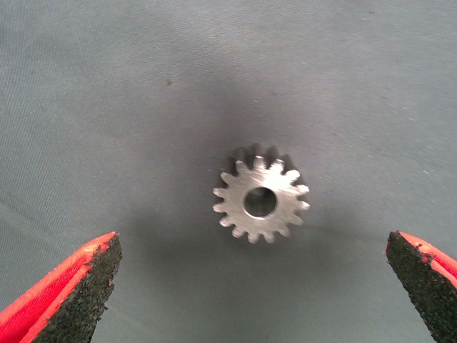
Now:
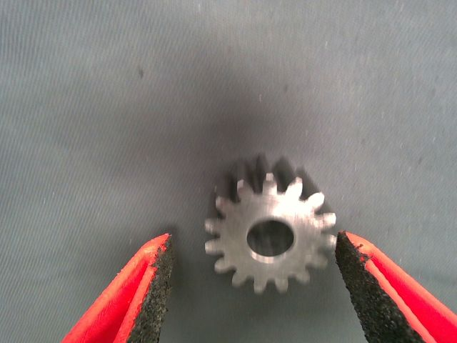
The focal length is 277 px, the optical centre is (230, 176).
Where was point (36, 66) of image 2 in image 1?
[94, 78]
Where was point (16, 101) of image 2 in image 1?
[79, 103]
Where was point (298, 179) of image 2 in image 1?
[280, 159]
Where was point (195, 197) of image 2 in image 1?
[206, 176]
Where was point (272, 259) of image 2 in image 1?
[261, 218]
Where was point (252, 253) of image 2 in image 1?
[246, 213]
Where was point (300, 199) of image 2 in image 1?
[281, 173]
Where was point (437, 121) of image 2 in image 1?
[389, 120]
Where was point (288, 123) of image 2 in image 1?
[276, 121]
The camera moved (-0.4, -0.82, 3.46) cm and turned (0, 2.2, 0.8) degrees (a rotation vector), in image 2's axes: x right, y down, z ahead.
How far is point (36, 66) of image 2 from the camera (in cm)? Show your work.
In image 1: (94, 78)
Lens distortion: small
Without the rotation = (94, 78) rotated by (0, -2.2, -0.8) degrees = (79, 78)
Shift in x = 79 - 36 = 43 px
Pixels from centre = 79 - 230 = -151 px
Depth = (focal length * move right - pixels from centre * move ahead) / shift = (277 * (-0.4) - (-151) * 3.46) / 43 = (-110.8 - (-522.46)) / 43 = 411.66 / 43 = 9.6 cm
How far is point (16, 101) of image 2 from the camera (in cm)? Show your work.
In image 1: (79, 103)
Lens distortion: small
Without the rotation = (79, 103) rotated by (0, -2.2, -0.8) degrees = (64, 104)
Shift in x = 64 - 16 = 48 px
Pixels from centre = 64 - 230 = -166 px
Depth = (focal length * move right - pixels from centre * move ahead) / shift = (277 * (-0.4) - (-166) * 3.46) / 48 = (-110.8 - (-574.36)) / 48 = 463.56 / 48 = 9.7 cm
